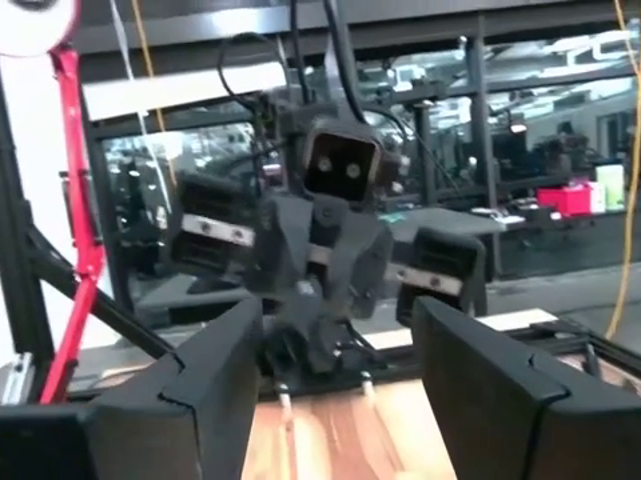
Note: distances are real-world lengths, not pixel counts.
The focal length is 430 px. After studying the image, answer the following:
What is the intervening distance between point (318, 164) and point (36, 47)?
12.30 inches

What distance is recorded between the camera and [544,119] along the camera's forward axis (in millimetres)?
3497

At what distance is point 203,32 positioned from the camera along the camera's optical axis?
3.056 metres

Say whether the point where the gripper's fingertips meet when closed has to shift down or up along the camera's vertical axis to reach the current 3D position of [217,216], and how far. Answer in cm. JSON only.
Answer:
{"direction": "up", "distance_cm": 3.3}

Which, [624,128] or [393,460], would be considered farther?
[624,128]

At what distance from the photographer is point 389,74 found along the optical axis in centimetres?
347.4

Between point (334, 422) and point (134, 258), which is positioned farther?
point (134, 258)

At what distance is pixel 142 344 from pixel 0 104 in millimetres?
332

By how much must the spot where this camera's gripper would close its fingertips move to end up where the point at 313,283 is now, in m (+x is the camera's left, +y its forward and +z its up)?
(0.011, 0.128, -0.005)

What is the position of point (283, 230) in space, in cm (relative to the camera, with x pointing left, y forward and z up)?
(2.1, 24.6, 0.6)

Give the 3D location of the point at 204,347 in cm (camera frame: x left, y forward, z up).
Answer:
(2.0, 7.4, -1.9)

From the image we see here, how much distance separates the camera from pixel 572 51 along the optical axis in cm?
341.7

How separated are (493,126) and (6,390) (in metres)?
3.654

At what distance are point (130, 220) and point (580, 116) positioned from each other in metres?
3.681

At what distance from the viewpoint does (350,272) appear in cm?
22.3

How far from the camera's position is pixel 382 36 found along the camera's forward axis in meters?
3.324

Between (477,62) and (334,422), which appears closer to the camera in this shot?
(334,422)

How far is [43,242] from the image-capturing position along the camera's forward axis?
20.55 inches

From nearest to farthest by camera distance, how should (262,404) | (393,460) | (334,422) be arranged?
(393,460) < (334,422) < (262,404)

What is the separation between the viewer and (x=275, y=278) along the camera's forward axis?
245 mm

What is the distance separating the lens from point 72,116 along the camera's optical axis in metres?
0.460

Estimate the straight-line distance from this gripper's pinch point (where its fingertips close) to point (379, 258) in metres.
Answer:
0.117

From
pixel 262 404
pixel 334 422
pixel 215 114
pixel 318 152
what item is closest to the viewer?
pixel 318 152

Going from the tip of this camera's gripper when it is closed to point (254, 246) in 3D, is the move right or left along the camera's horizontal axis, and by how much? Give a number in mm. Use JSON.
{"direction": "left", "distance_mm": 46}

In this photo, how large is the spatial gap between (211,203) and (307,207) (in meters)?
0.058

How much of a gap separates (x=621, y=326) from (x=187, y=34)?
11.215ft

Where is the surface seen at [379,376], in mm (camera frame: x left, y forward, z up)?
(-77, 569, -179)
